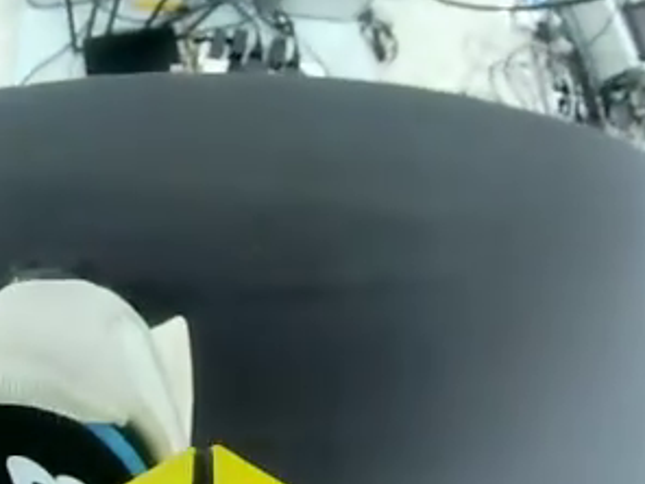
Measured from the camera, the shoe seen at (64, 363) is 8.8 cm away.
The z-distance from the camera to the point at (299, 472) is 20.7 cm.
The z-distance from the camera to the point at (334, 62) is 106.3 cm.
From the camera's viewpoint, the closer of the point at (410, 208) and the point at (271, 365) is the point at (271, 365).
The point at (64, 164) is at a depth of 18.7 cm.
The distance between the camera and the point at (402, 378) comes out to 23.6 cm.
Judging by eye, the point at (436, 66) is 131.6 cm from the camera.
